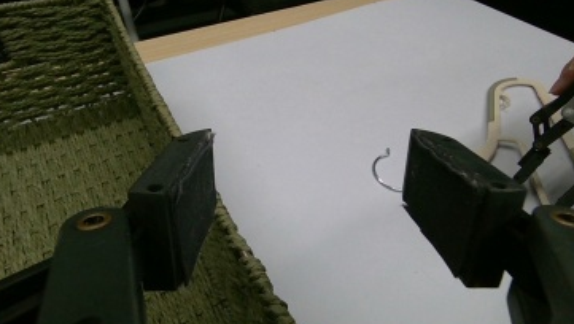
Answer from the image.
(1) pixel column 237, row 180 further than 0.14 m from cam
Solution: yes
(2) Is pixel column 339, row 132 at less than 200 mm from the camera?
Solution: no
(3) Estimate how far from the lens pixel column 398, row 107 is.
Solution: The camera is 39.4 cm from pixel column 398, row 107.
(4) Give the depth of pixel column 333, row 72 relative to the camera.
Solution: Estimated at 43.9 cm.
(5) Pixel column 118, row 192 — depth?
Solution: Roughly 29.0 cm from the viewpoint.
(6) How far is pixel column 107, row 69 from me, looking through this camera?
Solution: The depth is 34.6 cm.
